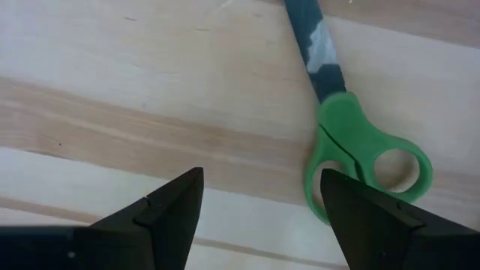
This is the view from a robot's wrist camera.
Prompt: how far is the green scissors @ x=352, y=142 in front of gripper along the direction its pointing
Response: Something like 6 millimeters.

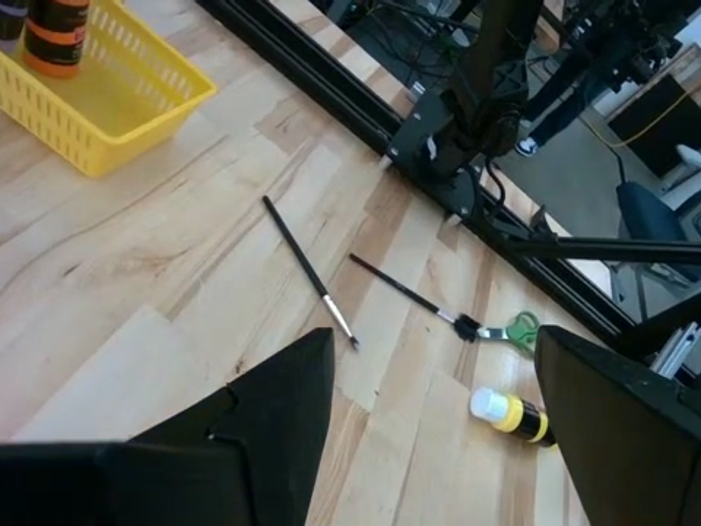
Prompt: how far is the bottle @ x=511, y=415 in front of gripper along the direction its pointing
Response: Something like 250 millimeters.

